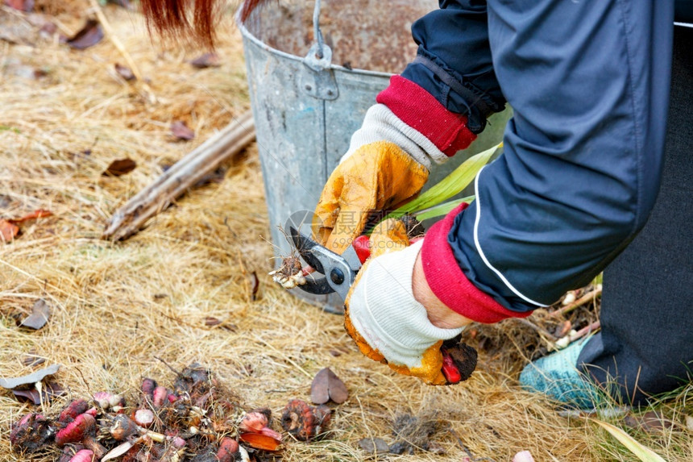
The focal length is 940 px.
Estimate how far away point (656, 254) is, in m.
0.92
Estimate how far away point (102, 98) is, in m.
1.58
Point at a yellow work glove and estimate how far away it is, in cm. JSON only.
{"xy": [394, 309], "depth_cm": 77.9}
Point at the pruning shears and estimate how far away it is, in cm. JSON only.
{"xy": [346, 277], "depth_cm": 83.4}
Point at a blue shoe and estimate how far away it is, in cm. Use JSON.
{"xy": [561, 377], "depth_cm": 102.5}
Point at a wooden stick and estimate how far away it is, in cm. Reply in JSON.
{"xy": [180, 178], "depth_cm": 133.1}
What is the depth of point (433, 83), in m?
0.89
